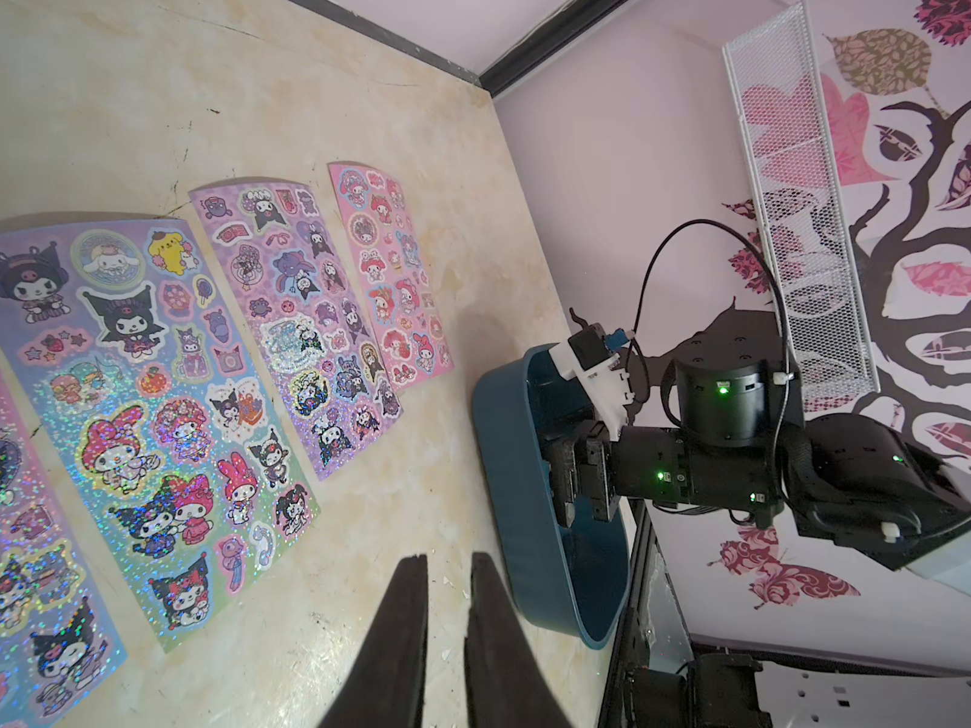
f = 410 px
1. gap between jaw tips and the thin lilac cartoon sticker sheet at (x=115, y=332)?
17.3 centimetres.
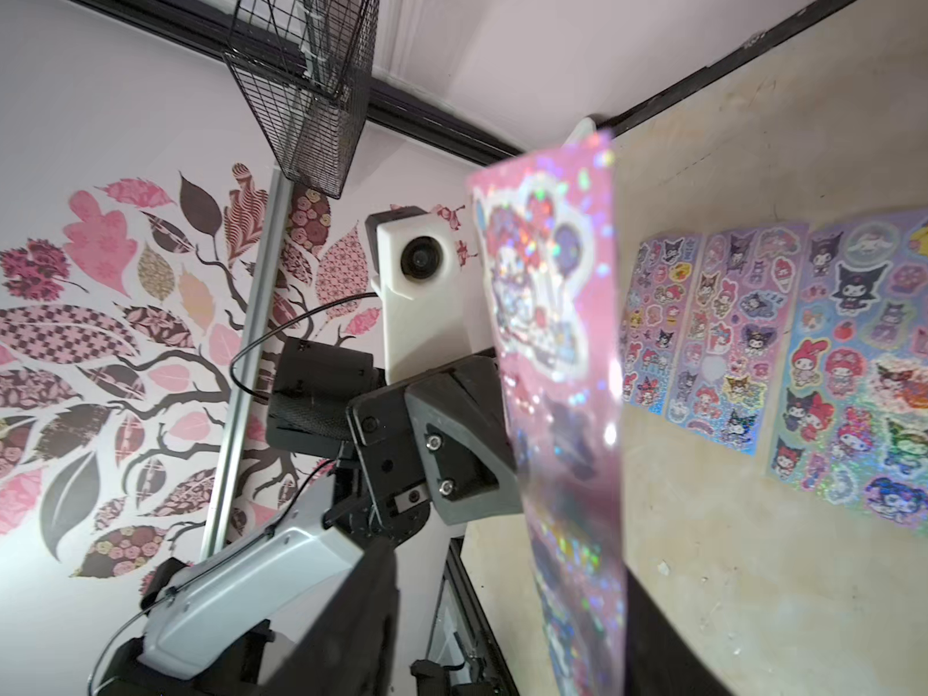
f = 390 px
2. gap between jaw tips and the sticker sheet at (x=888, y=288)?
28.8 centimetres.
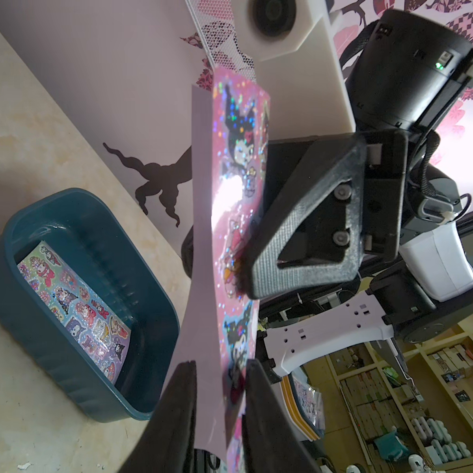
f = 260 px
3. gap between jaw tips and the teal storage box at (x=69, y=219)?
32.0 centimetres.
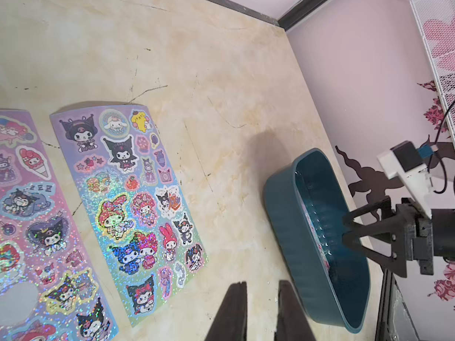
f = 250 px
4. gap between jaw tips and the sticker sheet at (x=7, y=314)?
15.7 centimetres.
